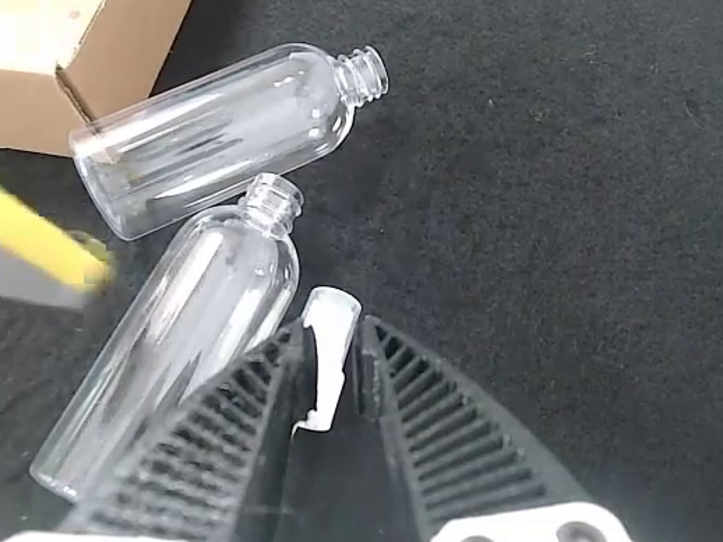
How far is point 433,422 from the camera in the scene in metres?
0.112

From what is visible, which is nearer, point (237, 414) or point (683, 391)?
point (237, 414)

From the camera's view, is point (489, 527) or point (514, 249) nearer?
point (489, 527)

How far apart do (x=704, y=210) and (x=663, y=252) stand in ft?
0.080

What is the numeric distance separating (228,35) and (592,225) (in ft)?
0.577

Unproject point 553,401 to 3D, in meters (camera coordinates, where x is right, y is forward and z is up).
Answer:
(0.061, 0.198, -0.041)

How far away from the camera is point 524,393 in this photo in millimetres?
200

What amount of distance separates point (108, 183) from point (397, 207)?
0.099 metres

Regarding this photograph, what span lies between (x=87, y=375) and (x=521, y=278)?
0.493 ft

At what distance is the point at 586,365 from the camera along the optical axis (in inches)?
7.95

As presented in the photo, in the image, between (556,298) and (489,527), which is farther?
(556,298)

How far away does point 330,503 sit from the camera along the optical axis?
0.191 meters

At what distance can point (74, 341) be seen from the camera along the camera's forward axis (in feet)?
0.724

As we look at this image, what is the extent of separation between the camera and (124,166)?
21.1 centimetres

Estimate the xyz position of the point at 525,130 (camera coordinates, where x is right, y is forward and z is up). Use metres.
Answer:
(0.064, 0.244, 0.055)

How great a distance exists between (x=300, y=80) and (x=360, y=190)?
0.153ft

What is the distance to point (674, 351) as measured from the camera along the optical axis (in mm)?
201

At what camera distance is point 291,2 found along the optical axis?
0.287 meters

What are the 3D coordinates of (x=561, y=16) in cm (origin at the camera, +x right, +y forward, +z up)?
(8.7, 27.0, 11.1)

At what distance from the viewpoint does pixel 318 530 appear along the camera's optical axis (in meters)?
0.188

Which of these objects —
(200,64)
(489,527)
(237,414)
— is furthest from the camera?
(200,64)

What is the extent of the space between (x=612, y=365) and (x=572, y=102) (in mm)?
109

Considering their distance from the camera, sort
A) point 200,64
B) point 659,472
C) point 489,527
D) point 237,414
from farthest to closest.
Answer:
point 200,64
point 659,472
point 237,414
point 489,527
